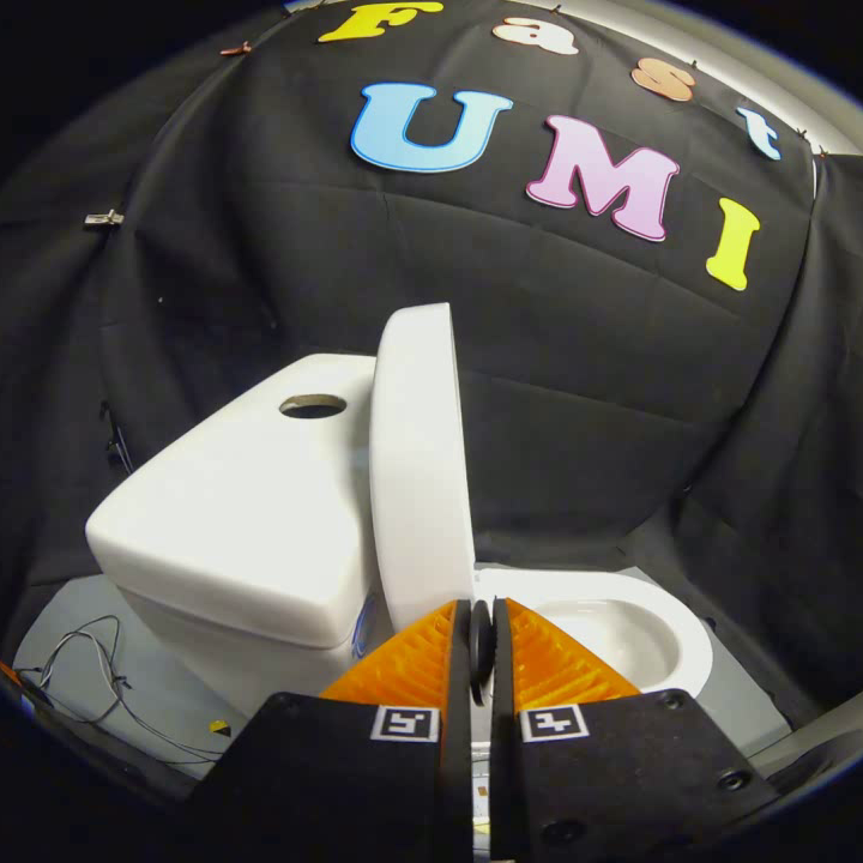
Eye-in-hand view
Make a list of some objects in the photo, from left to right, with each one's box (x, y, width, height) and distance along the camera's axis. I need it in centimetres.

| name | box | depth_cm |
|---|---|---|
| colorful letter | [526, 115, 154, 127] | 64.6 |
| colorful letter | [706, 198, 54, 93] | 78.9 |

